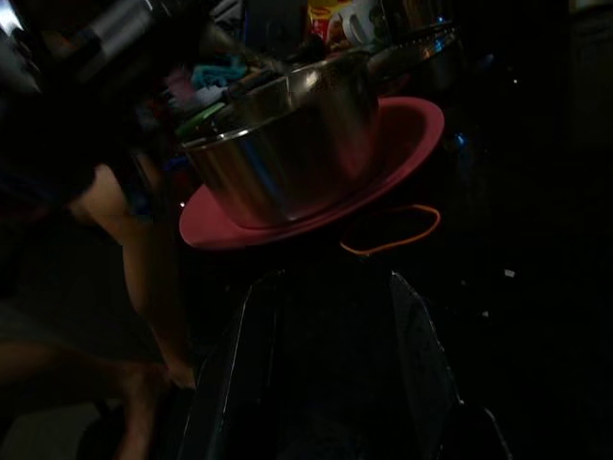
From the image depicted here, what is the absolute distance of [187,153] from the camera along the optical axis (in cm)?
25.4

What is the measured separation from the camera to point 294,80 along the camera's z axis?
317 mm

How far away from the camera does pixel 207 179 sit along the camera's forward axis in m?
0.259

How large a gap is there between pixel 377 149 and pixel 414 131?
37 millimetres

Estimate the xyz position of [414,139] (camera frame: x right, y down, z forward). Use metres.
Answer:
(0.077, -0.061, 0.270)

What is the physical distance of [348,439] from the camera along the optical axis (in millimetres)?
127

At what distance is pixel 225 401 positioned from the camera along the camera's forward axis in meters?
0.064

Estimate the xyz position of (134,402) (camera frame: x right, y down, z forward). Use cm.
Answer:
(-33.6, 35.0, 77.9)

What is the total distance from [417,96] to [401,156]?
154 mm

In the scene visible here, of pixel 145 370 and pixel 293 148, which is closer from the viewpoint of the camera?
pixel 293 148

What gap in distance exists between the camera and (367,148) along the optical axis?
0.828 ft

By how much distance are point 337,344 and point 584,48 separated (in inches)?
14.68

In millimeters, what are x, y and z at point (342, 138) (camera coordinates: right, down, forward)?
(24, -54, 240)

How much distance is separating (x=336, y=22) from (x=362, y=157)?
1.770 ft

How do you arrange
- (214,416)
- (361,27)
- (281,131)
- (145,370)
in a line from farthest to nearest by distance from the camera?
(145,370)
(361,27)
(281,131)
(214,416)

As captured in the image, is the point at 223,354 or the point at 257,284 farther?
the point at 257,284

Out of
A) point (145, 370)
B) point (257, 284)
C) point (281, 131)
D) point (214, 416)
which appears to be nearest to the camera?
point (214, 416)

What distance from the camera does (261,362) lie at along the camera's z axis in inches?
2.77

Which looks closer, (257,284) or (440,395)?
(440,395)

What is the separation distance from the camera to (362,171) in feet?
0.833

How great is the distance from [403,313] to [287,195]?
0.160 m

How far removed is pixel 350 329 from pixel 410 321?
0.084 meters

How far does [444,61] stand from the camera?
14.72 inches
